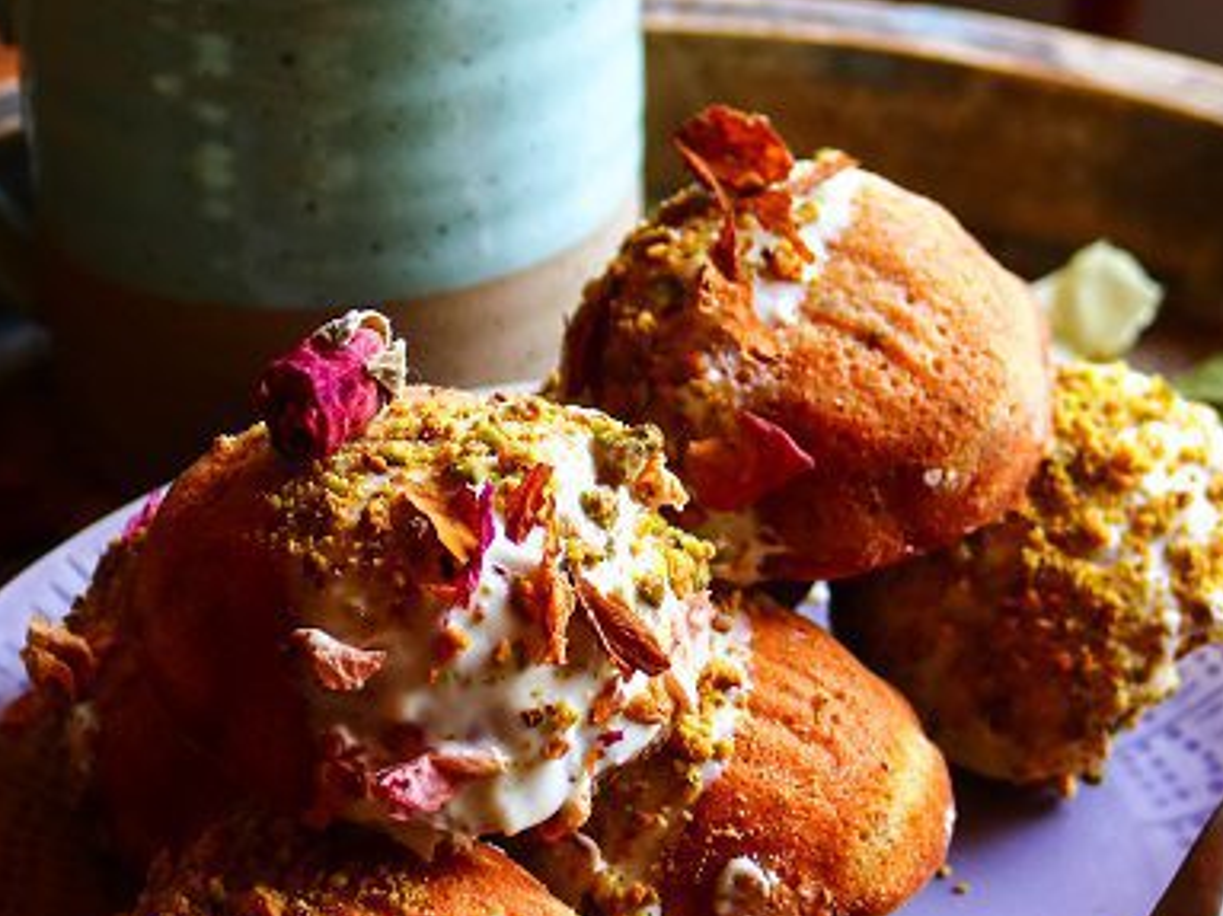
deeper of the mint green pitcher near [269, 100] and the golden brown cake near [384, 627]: mint green pitcher
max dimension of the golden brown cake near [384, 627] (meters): 0.073
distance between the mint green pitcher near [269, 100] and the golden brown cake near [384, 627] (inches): 5.2
